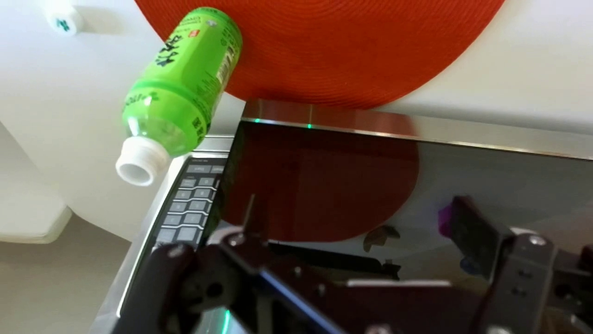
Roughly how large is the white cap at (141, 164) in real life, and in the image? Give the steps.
Actual span: about 3.6 cm
Endpoints: (134, 184), (151, 139)
Span in pixels = sqrt((151 - 134)^2 + (184 - 139)^2) = 48 px
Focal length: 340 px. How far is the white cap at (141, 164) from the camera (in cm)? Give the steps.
Depth = focal length * actual span / span in pixels = 340 * 3.6 / 48 = 25.5 cm
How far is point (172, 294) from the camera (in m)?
0.09
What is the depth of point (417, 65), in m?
0.38
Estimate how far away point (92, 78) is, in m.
0.44
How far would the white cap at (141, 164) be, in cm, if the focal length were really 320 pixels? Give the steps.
Depth = focal length * actual span / span in pixels = 320 * 3.6 / 48 = 24.0 cm
